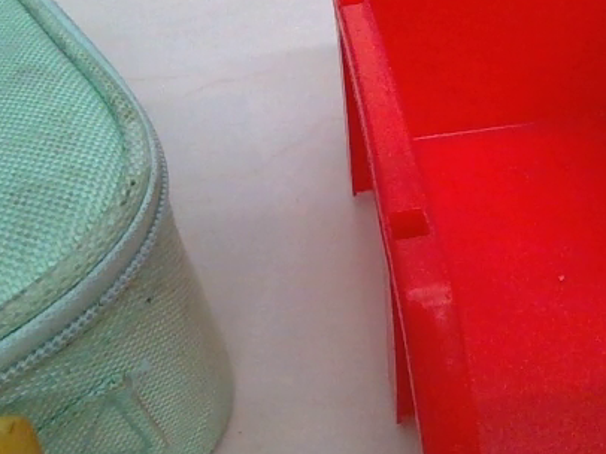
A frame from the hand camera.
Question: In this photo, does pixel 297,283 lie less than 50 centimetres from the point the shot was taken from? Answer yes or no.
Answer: Yes.

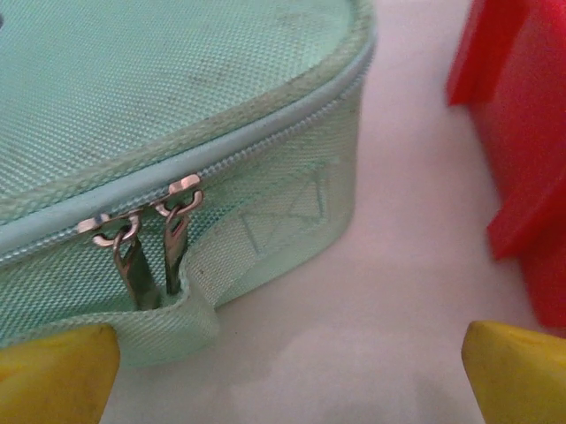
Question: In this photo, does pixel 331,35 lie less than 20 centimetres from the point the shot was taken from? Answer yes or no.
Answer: Yes.

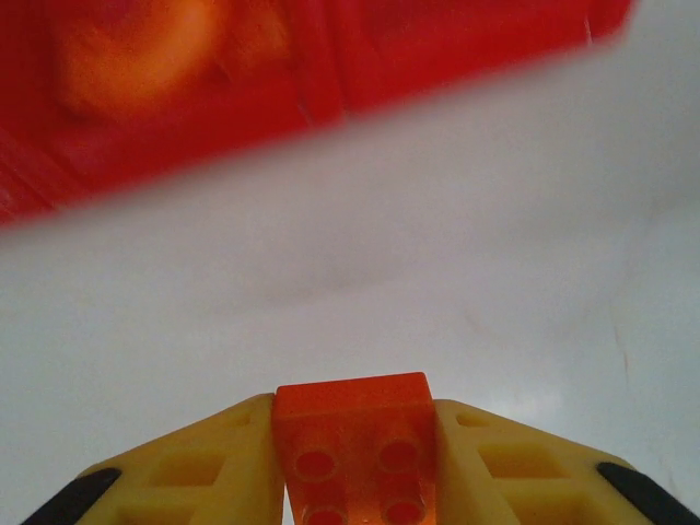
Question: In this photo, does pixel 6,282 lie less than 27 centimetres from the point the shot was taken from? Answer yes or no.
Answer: Yes.

